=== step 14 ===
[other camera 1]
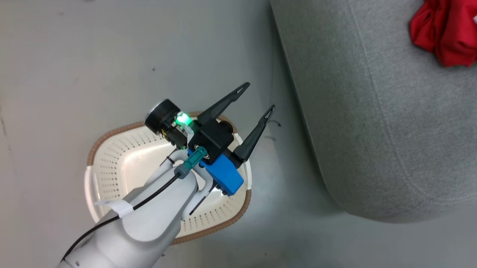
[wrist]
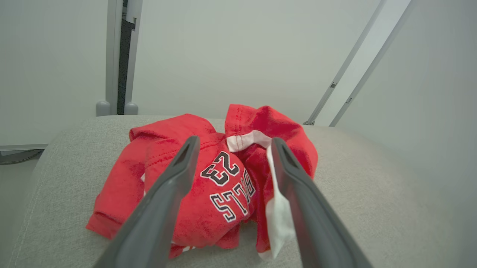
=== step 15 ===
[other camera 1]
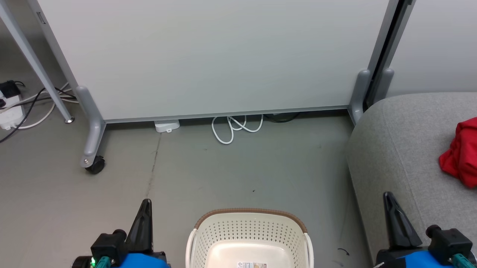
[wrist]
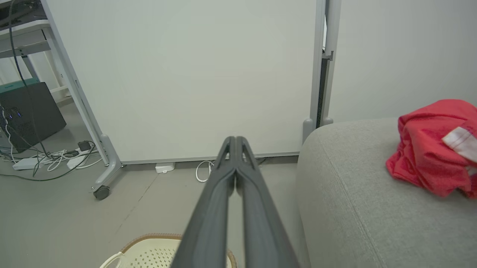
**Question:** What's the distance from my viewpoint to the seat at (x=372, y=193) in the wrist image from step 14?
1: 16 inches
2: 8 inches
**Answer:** 1

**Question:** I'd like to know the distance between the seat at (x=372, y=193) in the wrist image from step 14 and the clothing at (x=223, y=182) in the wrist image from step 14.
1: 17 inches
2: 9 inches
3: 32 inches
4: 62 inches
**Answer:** 1

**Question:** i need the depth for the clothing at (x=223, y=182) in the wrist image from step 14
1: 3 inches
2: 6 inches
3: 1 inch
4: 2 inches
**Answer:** 2

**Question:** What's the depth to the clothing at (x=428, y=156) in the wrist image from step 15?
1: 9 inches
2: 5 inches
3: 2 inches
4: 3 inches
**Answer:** 1

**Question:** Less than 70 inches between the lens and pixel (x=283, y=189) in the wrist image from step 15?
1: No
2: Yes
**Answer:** 2

